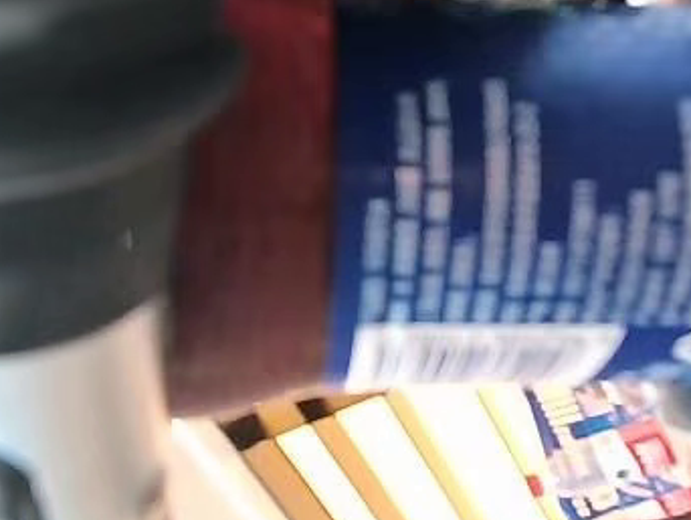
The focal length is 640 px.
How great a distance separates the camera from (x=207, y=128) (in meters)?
0.07

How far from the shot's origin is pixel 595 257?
0.08 metres

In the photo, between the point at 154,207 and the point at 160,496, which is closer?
the point at 154,207

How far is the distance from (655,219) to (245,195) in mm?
52

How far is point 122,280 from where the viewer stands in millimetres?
66

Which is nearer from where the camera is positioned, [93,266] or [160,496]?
[93,266]

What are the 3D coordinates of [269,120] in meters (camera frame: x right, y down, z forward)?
(-0.009, -0.017, 0.077)

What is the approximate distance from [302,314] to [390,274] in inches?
0.51

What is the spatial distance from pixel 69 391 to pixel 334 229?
1.42 inches

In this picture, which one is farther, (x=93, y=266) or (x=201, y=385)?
(x=201, y=385)

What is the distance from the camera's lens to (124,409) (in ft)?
0.25

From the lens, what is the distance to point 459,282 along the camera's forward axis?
84mm

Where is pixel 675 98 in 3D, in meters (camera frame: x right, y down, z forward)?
(0.043, -0.021, 0.084)

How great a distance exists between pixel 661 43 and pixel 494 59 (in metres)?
0.02

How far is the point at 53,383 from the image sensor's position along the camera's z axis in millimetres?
70

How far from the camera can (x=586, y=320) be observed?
8.9 centimetres

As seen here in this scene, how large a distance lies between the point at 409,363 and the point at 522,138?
0.03 meters

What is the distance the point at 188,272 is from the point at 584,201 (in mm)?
51

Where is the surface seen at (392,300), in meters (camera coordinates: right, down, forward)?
(0.006, 0.005, 0.085)

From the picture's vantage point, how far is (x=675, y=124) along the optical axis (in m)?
0.08

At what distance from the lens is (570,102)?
0.08 meters
